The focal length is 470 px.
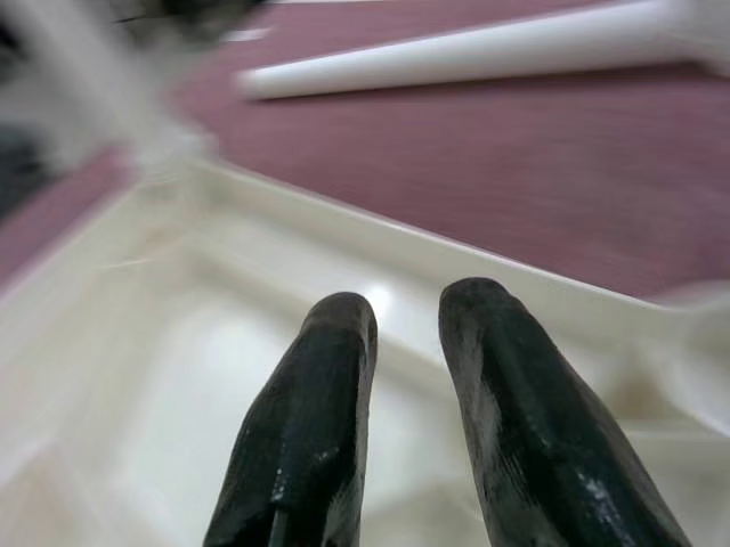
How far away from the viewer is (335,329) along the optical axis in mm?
75

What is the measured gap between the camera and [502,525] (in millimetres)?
64

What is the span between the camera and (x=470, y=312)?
8.3cm

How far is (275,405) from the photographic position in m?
0.062

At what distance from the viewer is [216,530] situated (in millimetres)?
55

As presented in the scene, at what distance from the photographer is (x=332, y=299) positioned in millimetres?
90

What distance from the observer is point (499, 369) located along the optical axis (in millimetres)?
67

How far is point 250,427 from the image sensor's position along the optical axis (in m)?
0.061
